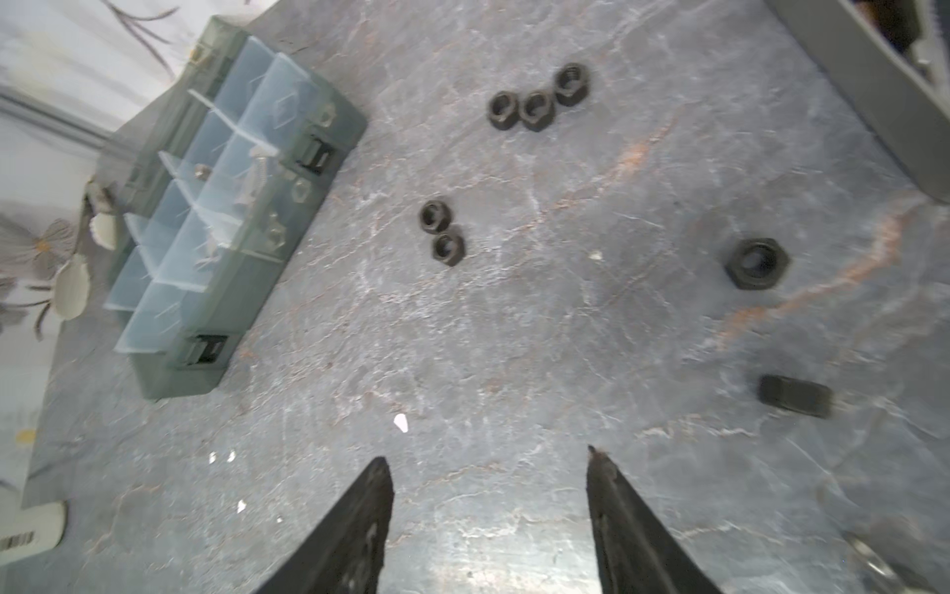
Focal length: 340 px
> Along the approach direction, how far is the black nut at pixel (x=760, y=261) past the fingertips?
It's 82 mm.
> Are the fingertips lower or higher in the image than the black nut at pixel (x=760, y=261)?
In the image, the fingertips appear lower than the black nut at pixel (x=760, y=261).
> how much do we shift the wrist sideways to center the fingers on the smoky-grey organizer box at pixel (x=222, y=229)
Should be 220 mm to the left.
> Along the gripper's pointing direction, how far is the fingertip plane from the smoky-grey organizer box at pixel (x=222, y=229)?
About 213 mm, forward only.
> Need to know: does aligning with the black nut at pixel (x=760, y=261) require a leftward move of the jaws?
no
